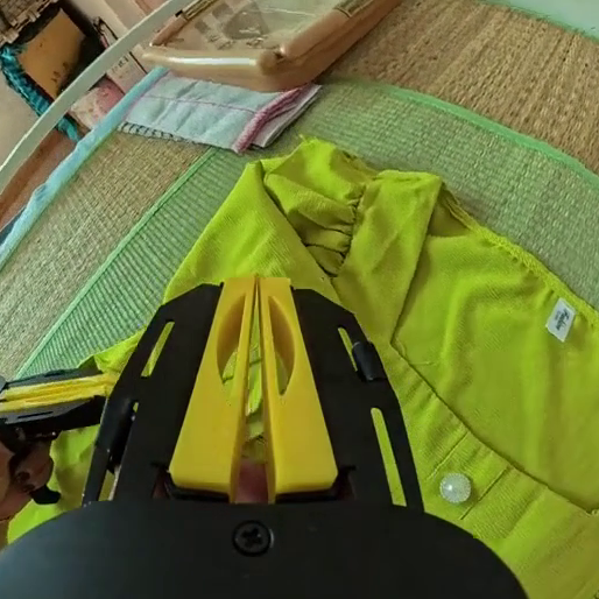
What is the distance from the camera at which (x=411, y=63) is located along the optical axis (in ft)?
1.000

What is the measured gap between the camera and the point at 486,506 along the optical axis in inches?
6.48

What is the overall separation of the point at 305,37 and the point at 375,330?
304 millimetres

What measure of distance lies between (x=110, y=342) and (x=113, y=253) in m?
0.112

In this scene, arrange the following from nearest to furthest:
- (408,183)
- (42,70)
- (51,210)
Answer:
(408,183)
(51,210)
(42,70)

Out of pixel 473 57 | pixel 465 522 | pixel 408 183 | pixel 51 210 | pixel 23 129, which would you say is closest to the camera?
pixel 465 522

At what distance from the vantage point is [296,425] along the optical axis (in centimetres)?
7.1

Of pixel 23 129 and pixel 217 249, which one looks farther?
pixel 23 129

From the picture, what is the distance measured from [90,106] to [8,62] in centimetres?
56.9

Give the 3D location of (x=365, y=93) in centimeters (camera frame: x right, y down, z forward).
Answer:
(7.7, -22.0, 30.9)

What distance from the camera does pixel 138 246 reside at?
33.8 cm

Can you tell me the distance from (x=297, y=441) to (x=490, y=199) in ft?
0.823

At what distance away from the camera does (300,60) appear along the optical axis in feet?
0.958

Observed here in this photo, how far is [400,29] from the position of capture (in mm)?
330

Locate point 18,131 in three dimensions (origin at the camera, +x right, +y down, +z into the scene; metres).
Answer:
(-2.031, -1.249, 1.605)

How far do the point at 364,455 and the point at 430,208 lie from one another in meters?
0.203

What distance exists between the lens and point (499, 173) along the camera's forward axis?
0.774 ft

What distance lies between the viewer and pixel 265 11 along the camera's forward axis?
15.58 inches

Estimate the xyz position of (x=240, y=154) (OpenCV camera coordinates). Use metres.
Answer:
(-0.063, -0.163, 0.339)

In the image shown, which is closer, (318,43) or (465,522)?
(465,522)

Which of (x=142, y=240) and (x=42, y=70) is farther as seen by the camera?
(x=42, y=70)

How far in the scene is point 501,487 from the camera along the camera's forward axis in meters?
0.166

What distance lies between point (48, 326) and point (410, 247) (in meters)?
0.436
